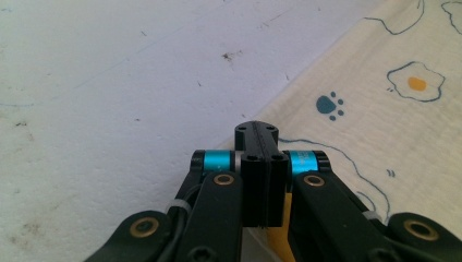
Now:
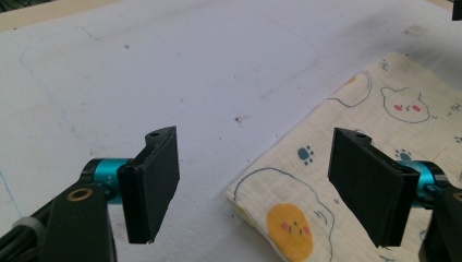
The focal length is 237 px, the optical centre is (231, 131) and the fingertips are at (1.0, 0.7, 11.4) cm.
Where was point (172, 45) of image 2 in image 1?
out of view
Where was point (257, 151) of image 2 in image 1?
[258, 100]
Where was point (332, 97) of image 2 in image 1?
[372, 17]
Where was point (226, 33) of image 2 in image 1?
out of view
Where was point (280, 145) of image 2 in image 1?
[292, 92]
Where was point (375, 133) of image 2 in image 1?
[443, 65]
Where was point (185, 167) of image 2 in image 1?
[143, 129]
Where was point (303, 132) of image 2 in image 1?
[327, 70]
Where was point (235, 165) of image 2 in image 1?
[224, 123]
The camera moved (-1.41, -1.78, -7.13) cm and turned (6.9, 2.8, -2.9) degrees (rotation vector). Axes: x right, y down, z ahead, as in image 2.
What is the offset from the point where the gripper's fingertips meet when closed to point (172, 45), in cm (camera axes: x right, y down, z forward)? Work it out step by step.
Same point in image 1: out of view, so can't triangulate
Estimated depth ≈ 27.6 cm
Right of the camera = (x - centre x) × depth / focal length = (172 - 231) × 27.6 / 237 = -6.9 cm
Down from the camera = (y - centre y) × depth / focal length = (45 - 131) × 27.6 / 237 = -10.0 cm
Offset = (right, down, depth) - fingertips = (-6.9, -10.0, 27.6) - (1.0, 0.7, 11.4) = (-7.9, -10.7, 16.2) cm
Would closing now pinch that exact spot? no
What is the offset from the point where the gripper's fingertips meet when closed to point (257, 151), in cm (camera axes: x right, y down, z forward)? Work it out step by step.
Same point in image 1: (258, 100)
Lens distortion: small
Without the rotation = (258, 100) rotated by (-6.9, -2.8, 2.9) degrees = (247, 130)
Shift in y = 130 - 151 = -21 px
Pixels from centre = 130 - 131 = -1 px
Depth = (focal length × move down - pixels from centre × move ahead) / shift = (237 × (-1.78) - (-1) × (-7.13)) / (-21) = (-421.86 - 7.13) / (-21) = -428.99 / (-21) = 20.4 cm
Right of the camera = (x - centre x) × depth / focal length = (257 - 231) × 20.4 / 237 = 2.2 cm
Down from the camera = (y - centre y) × depth / focal length = (151 - 131) × 20.4 / 237 = 1.7 cm
Offset = (right, down, depth) - fingertips = (2.2, 1.7, 20.4) - (1.0, 0.7, 11.4) = (1.2, 1.0, 9.0) cm
Would closing now pinch that exact spot? no
